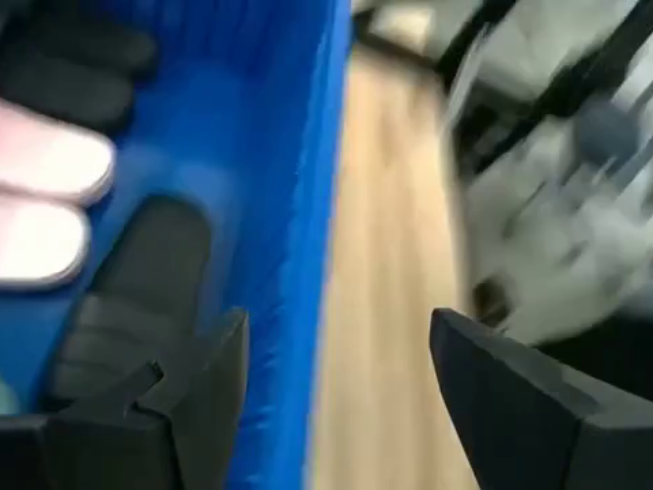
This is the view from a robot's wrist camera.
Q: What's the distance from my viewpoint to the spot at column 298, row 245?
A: about 0.275 m
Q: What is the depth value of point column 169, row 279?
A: about 0.412 m
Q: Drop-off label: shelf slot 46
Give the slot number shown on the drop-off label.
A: 46
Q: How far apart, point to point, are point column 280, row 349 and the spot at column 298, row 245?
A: about 0.065 m
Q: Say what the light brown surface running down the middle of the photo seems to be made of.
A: Wood
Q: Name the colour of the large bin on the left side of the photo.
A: Blue
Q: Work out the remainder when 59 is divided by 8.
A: 3
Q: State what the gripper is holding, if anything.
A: Nothing, the gripper is empty
